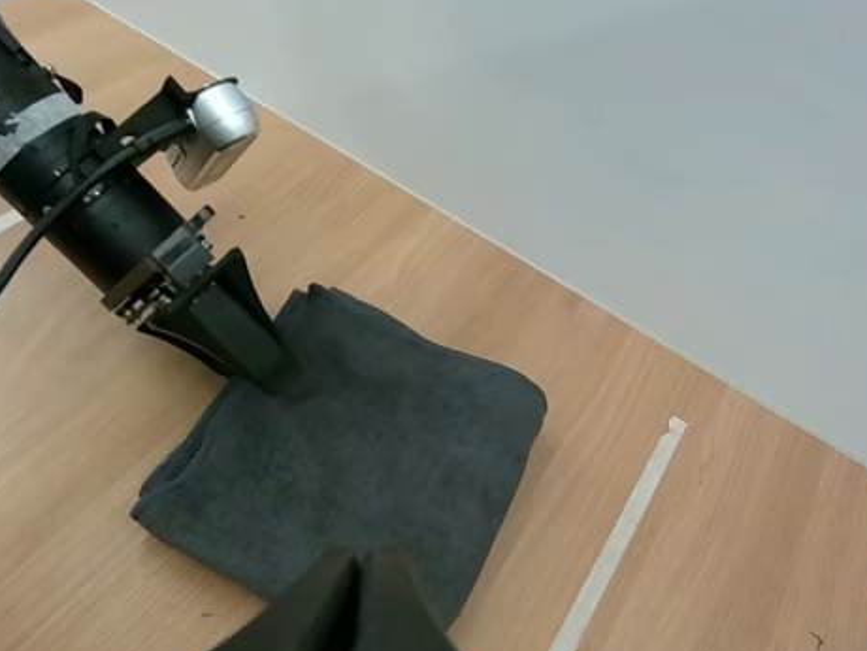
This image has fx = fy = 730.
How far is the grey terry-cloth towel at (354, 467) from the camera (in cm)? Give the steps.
True span ~ 17.7 cm
Opposite edges: (214, 403), (496, 533)
Apparent span = sqrt((496 - 214)**2 + (533 - 403)**2) = 311 px
Depth = focal length * true span / apparent span = 730 * 17.7 / 311 = 41.5 cm
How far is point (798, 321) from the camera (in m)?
0.478
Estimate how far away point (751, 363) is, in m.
0.518
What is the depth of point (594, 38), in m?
0.433
